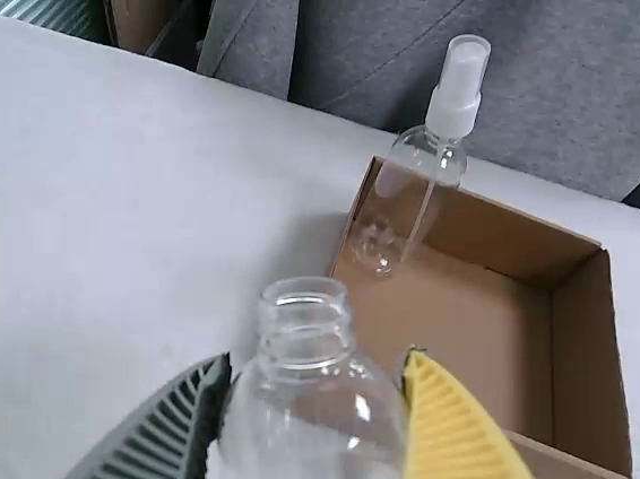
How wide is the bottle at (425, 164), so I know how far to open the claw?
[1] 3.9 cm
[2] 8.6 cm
[1]
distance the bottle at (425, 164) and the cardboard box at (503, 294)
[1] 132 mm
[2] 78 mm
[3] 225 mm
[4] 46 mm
[1]
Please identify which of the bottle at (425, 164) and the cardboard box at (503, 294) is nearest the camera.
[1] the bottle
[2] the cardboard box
[1]
